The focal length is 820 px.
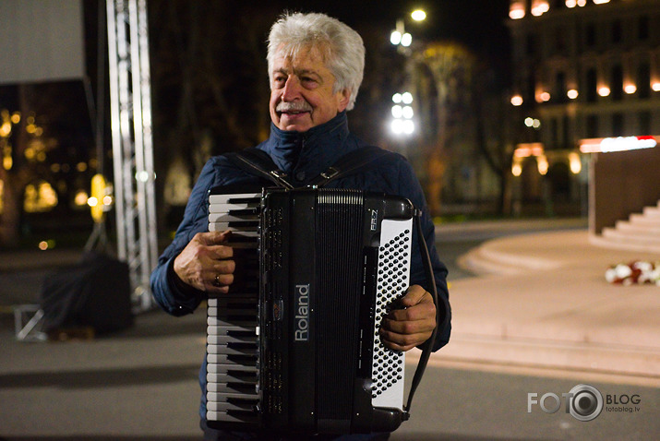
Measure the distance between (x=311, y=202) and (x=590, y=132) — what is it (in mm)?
70660

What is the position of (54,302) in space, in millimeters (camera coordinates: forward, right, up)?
(10305, -3452, -1022)

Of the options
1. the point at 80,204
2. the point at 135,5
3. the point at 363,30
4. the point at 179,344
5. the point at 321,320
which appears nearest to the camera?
the point at 321,320

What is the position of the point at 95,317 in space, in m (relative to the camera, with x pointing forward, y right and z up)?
(10.20, -2.90, -1.21)

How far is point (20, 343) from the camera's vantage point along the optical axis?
9945 millimetres

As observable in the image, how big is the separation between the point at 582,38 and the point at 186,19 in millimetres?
47698

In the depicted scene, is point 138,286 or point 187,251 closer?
point 187,251

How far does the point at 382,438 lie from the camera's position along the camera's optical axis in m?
2.55

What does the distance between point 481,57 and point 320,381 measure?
1831 inches

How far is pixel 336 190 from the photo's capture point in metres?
2.37

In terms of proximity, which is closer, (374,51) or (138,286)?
(138,286)

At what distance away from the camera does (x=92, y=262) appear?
10.5 metres

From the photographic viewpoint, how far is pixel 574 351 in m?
7.79

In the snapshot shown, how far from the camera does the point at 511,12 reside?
2709 inches

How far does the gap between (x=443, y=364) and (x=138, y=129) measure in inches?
228

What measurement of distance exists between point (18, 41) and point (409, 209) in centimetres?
714

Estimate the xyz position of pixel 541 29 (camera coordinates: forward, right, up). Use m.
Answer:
(68.19, 17.50, 15.85)

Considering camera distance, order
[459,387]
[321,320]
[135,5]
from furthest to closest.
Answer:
[135,5] > [459,387] > [321,320]

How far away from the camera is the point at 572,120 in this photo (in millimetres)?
69375

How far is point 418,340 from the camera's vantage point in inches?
92.5

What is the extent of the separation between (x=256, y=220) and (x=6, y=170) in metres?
33.4

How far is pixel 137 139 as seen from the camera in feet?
37.9
